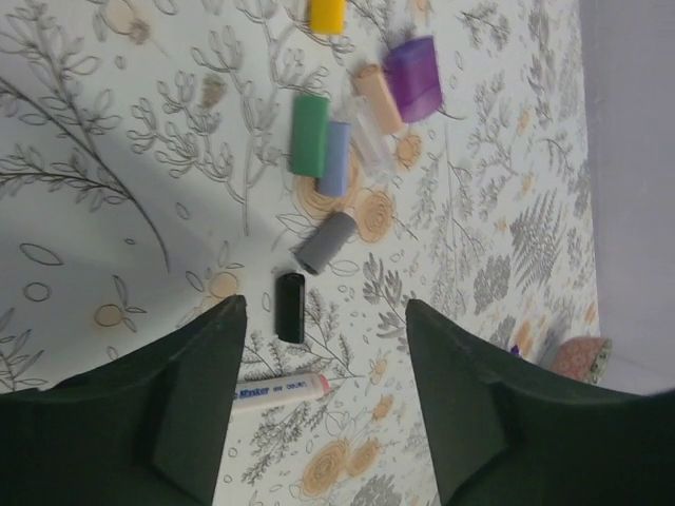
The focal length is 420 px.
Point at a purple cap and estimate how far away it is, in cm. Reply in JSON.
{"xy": [411, 62], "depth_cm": 17.9}
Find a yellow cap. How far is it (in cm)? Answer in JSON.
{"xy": [327, 18], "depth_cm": 14.8}
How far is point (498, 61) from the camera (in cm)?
24.8
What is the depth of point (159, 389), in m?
0.078
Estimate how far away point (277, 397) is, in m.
0.187
